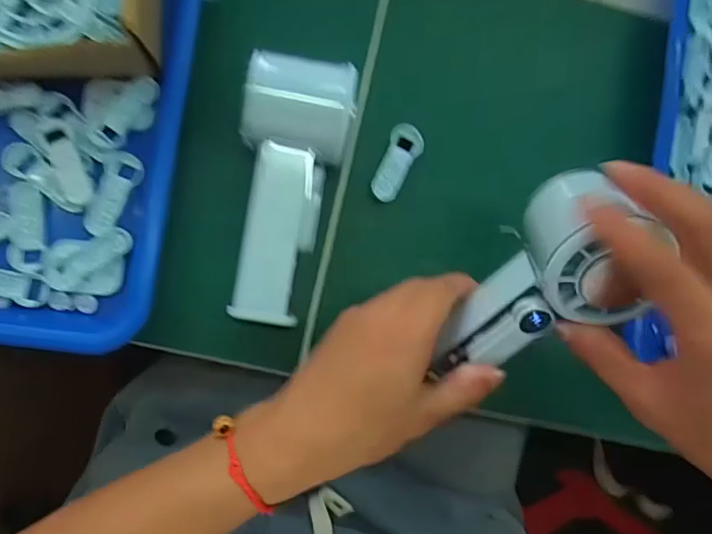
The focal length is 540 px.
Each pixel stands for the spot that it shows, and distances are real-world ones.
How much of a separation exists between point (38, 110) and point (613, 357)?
1.081 ft

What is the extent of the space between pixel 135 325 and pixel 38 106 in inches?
5.41

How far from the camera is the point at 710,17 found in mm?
373

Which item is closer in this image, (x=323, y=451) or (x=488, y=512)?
(x=323, y=451)

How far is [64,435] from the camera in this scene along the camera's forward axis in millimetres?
516

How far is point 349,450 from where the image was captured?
0.843ft

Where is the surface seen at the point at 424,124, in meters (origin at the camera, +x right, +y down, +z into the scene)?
(0.053, -0.110, 0.420)

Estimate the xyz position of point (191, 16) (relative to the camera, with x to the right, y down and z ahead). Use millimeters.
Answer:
(-94, -143, 311)

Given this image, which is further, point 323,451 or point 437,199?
point 437,199

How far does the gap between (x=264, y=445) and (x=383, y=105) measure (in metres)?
0.274

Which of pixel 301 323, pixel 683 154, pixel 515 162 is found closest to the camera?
pixel 301 323

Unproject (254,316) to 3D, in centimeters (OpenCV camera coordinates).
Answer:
(-5.7, 2.8, 30.7)

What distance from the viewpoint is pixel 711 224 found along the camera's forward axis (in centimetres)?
20.2

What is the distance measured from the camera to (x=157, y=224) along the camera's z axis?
11.98 inches

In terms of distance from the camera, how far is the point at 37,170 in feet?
1.042

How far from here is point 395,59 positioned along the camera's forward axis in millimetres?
408

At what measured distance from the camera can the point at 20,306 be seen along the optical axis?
305 mm

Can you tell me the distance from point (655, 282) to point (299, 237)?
18.0 cm

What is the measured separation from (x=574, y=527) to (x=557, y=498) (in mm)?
227

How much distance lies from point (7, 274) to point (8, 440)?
250 millimetres

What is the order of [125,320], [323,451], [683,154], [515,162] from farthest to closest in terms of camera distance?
[515,162] → [683,154] → [125,320] → [323,451]

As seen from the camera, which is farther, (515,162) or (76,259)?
(515,162)

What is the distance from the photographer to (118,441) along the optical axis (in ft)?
1.536
